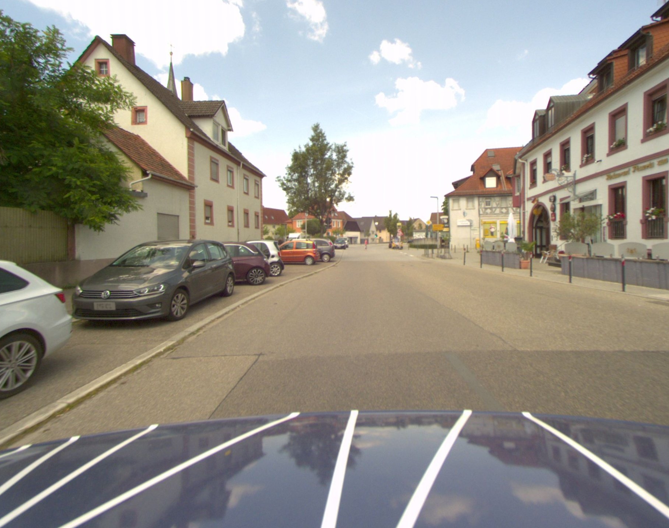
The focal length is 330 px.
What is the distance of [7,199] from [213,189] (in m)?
11.2

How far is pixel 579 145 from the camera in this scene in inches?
657

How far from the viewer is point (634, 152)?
41.6ft

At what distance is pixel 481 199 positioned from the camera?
43612 mm

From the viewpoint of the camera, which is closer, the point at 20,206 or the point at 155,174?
the point at 20,206

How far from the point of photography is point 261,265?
1160 cm

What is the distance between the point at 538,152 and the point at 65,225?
25.7 metres

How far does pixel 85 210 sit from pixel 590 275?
1670 centimetres

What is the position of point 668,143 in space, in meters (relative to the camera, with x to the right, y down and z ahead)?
(12.00, -4.30, 10.98)

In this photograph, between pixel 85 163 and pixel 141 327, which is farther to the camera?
pixel 85 163

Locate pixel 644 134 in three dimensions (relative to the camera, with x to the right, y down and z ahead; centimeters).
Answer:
(1224, -512, 1212)

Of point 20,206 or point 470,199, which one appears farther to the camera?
point 470,199

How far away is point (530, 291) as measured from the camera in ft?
31.9

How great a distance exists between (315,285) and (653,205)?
13.4 meters

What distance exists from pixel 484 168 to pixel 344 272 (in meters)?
38.6

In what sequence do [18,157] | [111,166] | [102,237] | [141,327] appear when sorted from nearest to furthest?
1. [141,327]
2. [18,157]
3. [111,166]
4. [102,237]

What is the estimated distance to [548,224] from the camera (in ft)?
69.3

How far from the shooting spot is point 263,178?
98.0 ft

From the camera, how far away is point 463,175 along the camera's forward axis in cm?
4665

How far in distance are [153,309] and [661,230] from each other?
16.6 meters

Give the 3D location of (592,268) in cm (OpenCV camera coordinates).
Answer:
(957, 16, 1178)

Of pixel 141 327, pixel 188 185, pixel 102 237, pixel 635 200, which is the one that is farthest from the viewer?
pixel 188 185

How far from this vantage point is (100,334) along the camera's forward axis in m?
6.47
